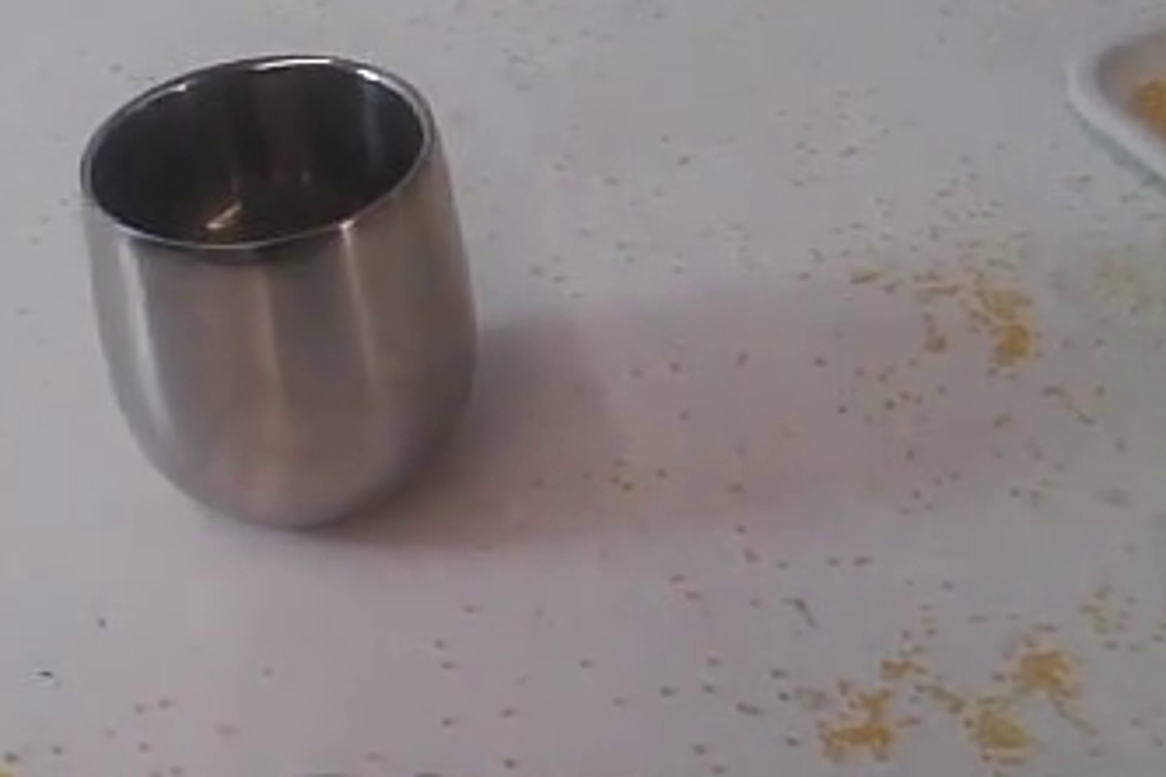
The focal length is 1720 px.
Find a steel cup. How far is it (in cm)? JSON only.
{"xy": [281, 288], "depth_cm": 30.5}
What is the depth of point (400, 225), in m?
0.31
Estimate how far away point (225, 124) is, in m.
0.35
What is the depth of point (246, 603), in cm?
33.9
